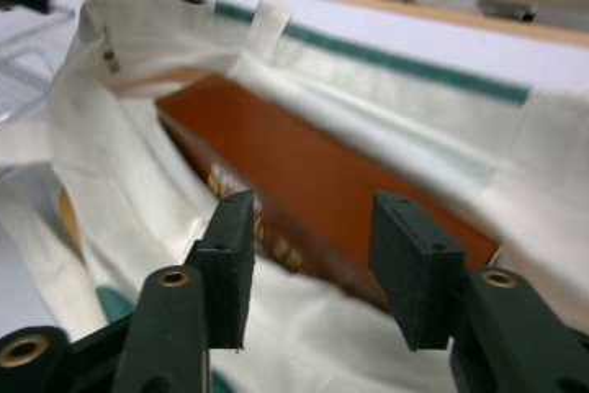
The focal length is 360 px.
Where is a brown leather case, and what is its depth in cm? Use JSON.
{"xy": [251, 148], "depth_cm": 17.5}
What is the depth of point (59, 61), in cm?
35.3
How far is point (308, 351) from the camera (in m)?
0.142
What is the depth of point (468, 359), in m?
0.069
